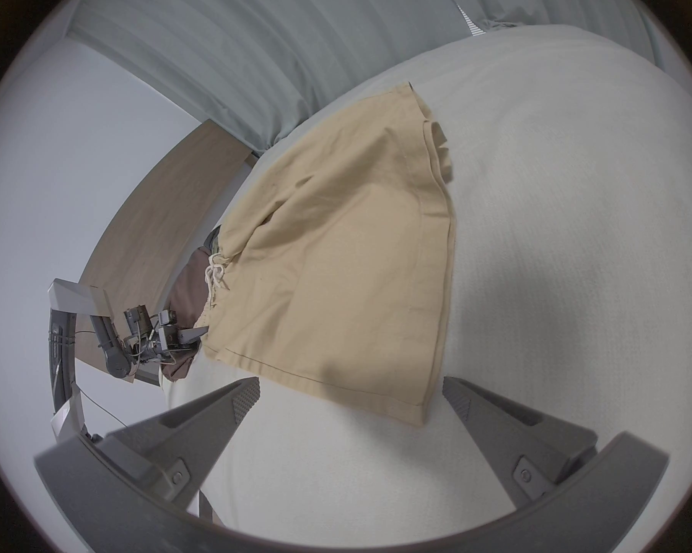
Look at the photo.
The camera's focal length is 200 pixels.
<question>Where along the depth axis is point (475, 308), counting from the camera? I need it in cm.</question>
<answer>9.6 cm</answer>
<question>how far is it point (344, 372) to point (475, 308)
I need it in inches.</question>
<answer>3.7 in</answer>
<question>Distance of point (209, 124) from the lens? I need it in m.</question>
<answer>0.935 m</answer>
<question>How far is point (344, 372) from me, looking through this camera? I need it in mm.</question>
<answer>130 mm</answer>
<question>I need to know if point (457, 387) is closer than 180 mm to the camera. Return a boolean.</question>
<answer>true</answer>
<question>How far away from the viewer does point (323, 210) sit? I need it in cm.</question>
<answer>19.5 cm</answer>
